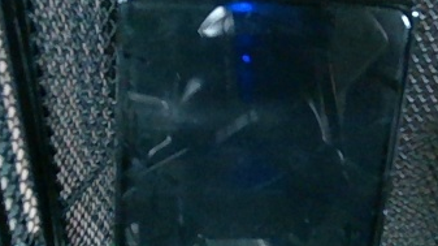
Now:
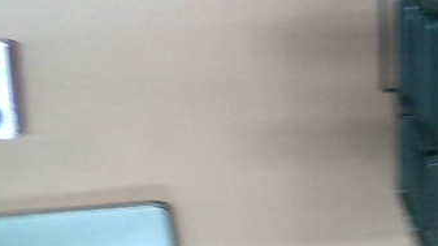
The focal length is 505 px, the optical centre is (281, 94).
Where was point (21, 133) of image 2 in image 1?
out of view
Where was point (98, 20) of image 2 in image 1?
out of view
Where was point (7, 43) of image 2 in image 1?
out of view
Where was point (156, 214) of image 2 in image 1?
out of view
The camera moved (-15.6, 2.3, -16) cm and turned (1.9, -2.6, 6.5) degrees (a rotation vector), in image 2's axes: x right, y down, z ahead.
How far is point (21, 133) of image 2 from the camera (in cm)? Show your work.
In image 1: out of view, so can't triangulate
Estimated depth ≈ 44.7 cm
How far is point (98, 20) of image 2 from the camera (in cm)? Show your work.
In image 1: out of view, so can't triangulate
Estimated depth ≈ 41.7 cm
